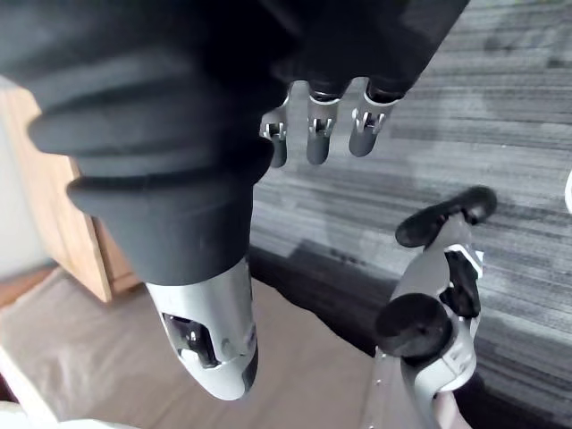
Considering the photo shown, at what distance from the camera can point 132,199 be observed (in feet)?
0.225

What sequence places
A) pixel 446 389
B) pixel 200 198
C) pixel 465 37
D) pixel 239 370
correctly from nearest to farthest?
1. pixel 200 198
2. pixel 239 370
3. pixel 446 389
4. pixel 465 37

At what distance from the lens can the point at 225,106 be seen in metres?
0.053

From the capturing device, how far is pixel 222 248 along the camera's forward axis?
86 mm

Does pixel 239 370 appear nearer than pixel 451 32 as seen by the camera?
Yes

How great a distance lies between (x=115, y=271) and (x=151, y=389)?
0.783ft

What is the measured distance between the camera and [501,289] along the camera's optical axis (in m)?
0.524

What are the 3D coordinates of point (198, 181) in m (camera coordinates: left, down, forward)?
(0.019, -0.010, 0.064)

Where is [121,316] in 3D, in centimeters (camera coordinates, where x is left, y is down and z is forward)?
(38.3, 22.5, 65.5)

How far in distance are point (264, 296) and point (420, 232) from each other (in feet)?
1.503

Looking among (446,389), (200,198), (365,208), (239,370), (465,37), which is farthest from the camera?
(365,208)

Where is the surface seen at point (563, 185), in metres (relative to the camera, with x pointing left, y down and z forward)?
(-0.467, -0.064, 0.435)

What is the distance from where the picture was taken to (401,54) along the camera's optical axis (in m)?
0.068

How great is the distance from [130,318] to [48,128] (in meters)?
0.717

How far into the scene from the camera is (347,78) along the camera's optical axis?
0.073m

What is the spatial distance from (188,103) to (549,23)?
2.008 feet

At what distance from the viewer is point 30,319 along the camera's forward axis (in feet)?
2.137

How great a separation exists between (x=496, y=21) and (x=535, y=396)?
702mm

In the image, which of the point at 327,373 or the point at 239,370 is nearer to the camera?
the point at 239,370

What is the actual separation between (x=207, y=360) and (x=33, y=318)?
2.606 ft

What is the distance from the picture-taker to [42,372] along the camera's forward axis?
0.525m

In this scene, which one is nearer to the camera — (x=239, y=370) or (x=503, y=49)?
(x=239, y=370)

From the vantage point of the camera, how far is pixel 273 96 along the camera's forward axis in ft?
0.204
